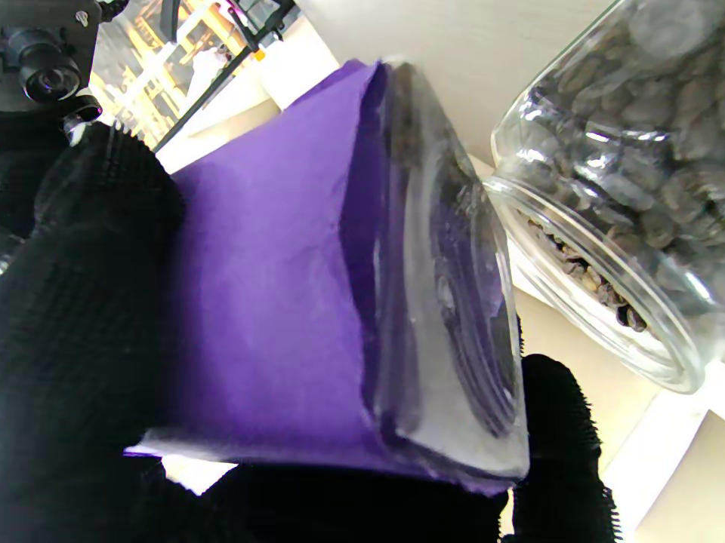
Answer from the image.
Q1. Can you measure the point at (724,271) to the point at (231,446) in mm? Just the number.
A1. 115

Q2. Range to the point at (227,353) in mm? Just the number.
A2. 61

Q3. Is it the point at (724,271) or the point at (426,277) that's farther from the camera?
A3. point at (724,271)

Q4. 100 mm: is the point at (231,446) farther than that from the camera?
A4. No.

